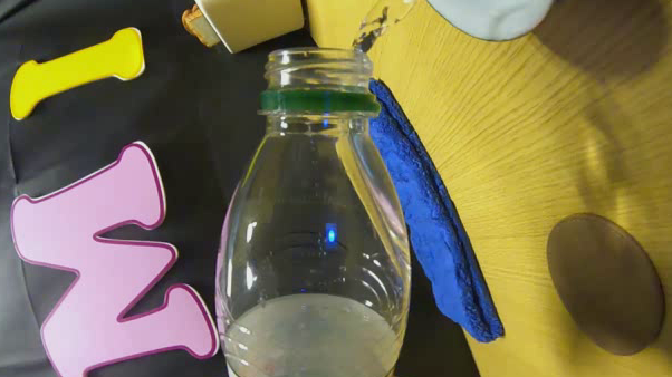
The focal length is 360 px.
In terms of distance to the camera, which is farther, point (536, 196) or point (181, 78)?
point (181, 78)

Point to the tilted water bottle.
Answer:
(312,260)

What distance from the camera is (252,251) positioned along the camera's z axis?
9.2 cm

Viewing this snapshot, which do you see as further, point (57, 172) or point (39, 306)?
point (57, 172)

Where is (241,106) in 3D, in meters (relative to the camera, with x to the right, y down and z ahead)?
(-0.150, -0.153, 0.561)

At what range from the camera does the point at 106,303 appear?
42.5cm

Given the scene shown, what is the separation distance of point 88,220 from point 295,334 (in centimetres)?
52.0

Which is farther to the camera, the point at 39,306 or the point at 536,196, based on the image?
the point at 39,306

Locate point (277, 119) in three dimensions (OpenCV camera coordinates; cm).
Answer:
(-1.5, -2.1, 9.4)

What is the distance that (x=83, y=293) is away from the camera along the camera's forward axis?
42.5cm

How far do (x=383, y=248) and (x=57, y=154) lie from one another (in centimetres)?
63.9

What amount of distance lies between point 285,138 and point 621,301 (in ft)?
0.583

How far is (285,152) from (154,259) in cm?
45.2

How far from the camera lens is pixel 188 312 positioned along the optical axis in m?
0.438

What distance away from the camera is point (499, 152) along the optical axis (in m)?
0.212

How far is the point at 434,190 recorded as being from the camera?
359mm

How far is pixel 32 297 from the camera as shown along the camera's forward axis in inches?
16.28

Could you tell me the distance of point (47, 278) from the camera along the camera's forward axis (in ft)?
1.393

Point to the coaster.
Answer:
(606, 283)
